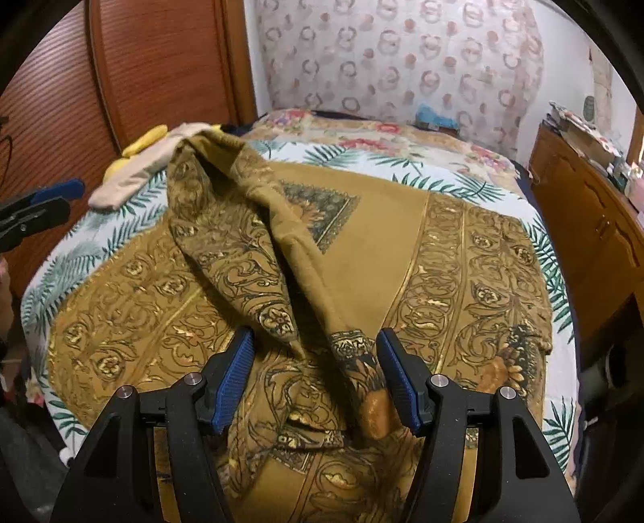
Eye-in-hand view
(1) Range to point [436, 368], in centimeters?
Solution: Approximately 11.6 cm.
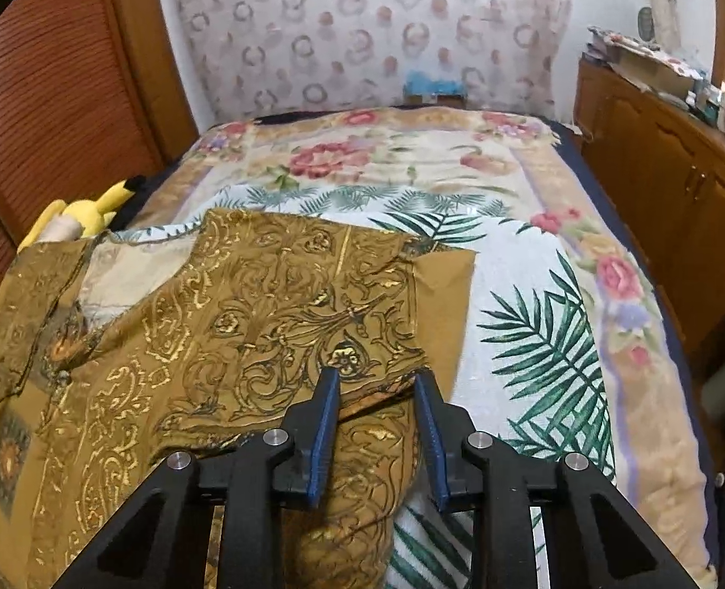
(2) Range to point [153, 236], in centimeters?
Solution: Approximately 26.7 cm.
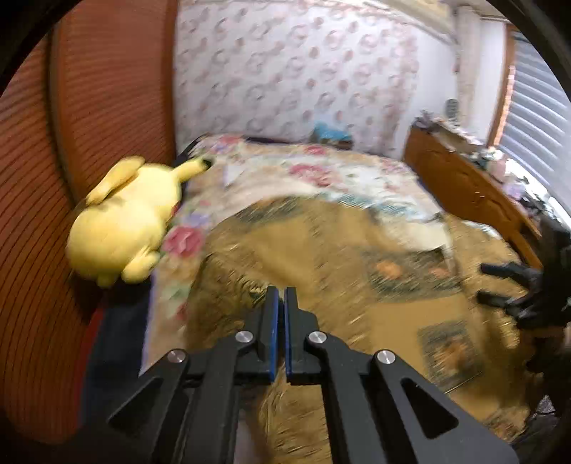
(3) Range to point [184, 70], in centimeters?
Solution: Approximately 132.5 cm.
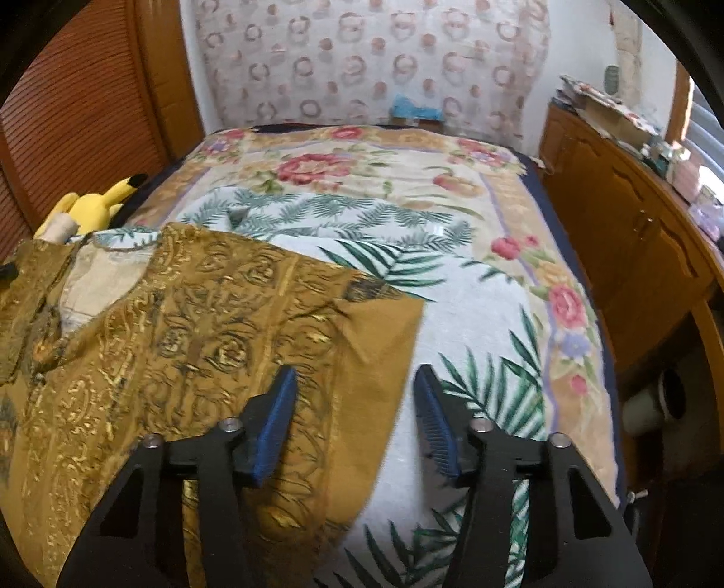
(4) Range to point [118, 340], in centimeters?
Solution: Approximately 13.6 cm.
